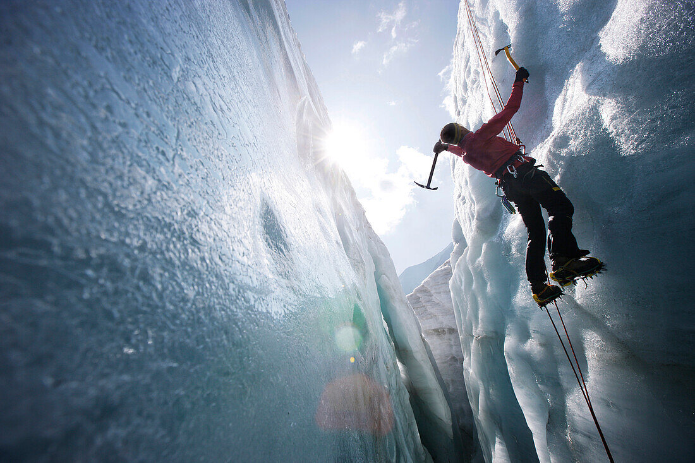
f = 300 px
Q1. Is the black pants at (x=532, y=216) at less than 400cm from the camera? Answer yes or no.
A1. yes

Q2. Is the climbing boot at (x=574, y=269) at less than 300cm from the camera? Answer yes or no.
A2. yes

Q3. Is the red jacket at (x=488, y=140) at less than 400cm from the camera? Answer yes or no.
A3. yes

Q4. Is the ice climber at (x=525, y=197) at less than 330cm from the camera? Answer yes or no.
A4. yes

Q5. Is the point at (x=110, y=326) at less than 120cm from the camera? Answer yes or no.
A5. yes

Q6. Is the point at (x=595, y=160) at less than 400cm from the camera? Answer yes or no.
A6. yes

